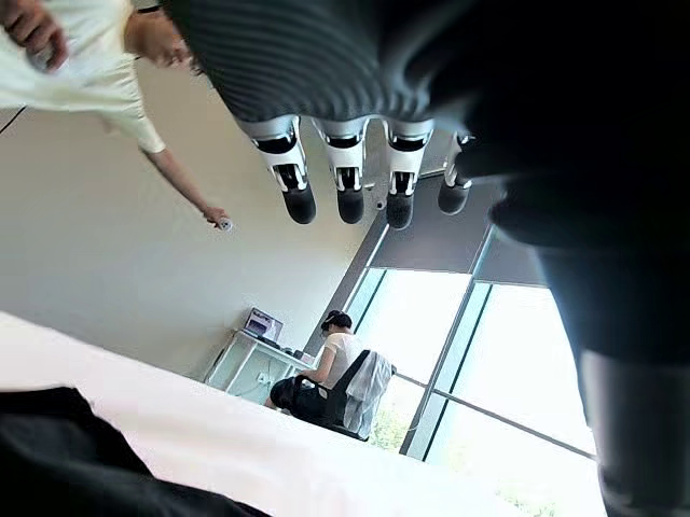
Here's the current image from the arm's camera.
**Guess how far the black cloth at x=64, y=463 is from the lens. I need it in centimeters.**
16 cm or so.

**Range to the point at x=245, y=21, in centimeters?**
Somewhere near 6 cm.

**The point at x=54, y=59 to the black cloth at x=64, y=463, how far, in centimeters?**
approx 78 cm

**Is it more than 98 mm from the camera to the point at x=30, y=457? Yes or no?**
Yes

